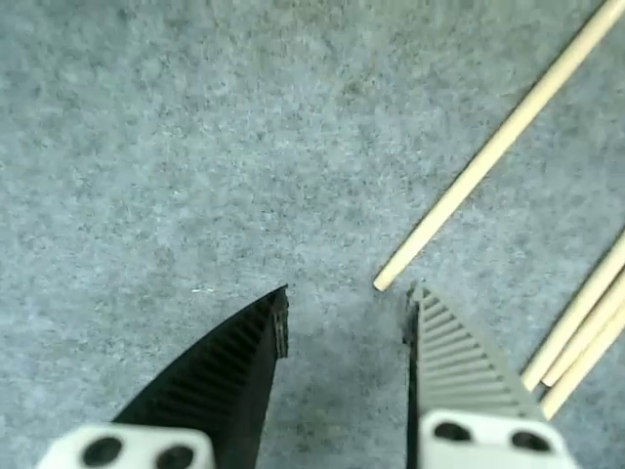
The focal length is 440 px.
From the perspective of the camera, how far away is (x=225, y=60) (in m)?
0.122

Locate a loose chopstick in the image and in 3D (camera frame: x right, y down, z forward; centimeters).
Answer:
(494,151), at (5.2, -2.3, 12.6)

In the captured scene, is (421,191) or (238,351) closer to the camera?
(238,351)

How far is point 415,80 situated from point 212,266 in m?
0.082

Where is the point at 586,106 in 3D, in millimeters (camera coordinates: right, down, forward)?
(78, -36, 126)

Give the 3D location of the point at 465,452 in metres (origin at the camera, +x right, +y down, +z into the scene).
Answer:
(0.024, 0.035, 0.070)

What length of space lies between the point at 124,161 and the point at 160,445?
87 millimetres

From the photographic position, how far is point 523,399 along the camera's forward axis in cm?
8.3

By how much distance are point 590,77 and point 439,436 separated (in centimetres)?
10.8

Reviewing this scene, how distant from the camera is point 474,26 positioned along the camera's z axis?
12.0 cm

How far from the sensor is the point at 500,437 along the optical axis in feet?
0.241

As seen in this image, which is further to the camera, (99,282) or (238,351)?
(99,282)

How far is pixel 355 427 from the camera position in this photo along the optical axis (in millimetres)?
165

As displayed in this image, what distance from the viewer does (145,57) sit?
0.399ft

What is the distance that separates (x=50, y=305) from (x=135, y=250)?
37 millimetres

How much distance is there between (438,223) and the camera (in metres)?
0.133

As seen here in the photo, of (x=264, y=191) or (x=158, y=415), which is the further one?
(x=264, y=191)

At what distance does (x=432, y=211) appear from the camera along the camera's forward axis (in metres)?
0.134
